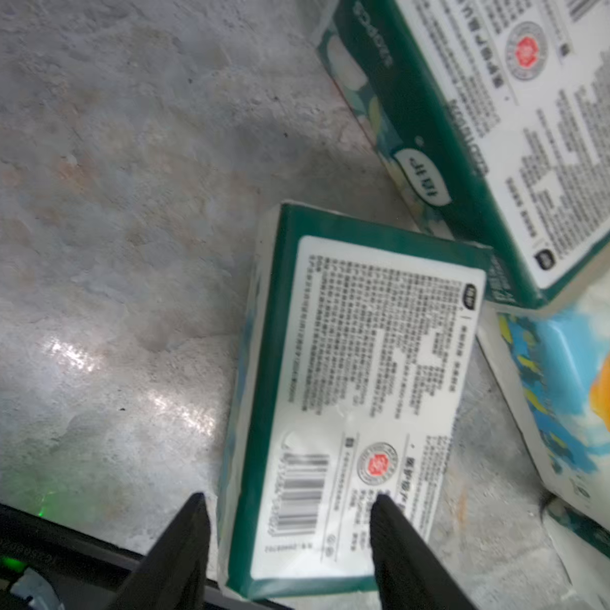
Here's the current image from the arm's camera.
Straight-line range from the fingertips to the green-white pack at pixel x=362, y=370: 5.3 cm.
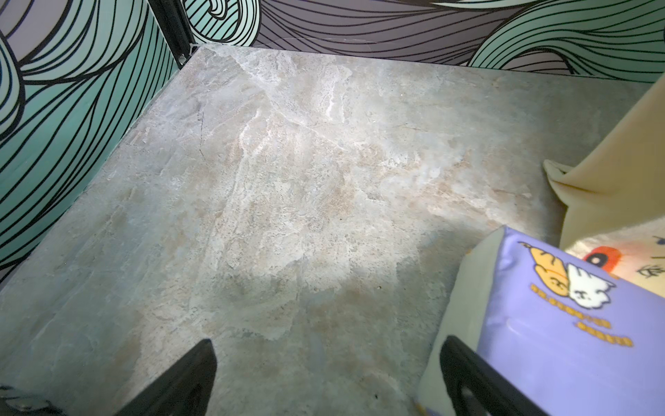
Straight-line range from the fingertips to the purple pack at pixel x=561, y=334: 9.8 cm.
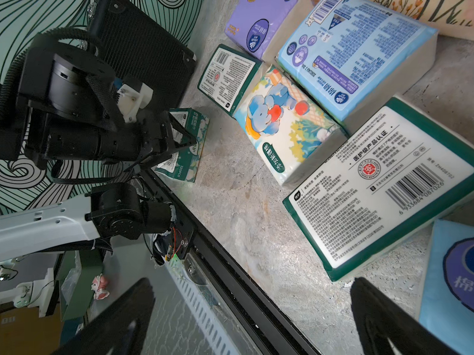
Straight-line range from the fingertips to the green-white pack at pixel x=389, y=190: 14.3 cm.
